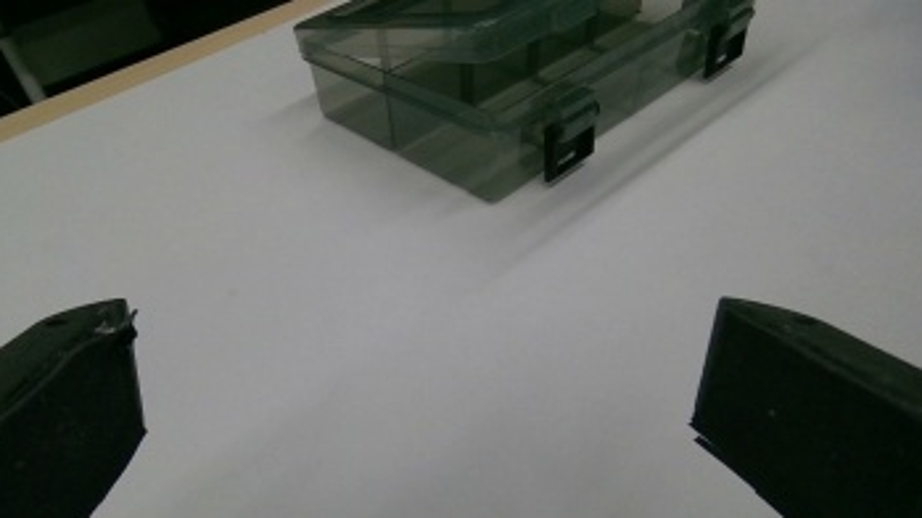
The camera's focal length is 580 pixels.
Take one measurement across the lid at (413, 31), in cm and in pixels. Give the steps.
Real size ≈ 12.8 cm
Edge pixels: (297, 31), (550, 31)
Size in pixels = 550 - 297 = 253 px
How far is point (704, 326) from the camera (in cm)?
18.1
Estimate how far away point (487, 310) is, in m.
0.198
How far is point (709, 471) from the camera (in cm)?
14.9
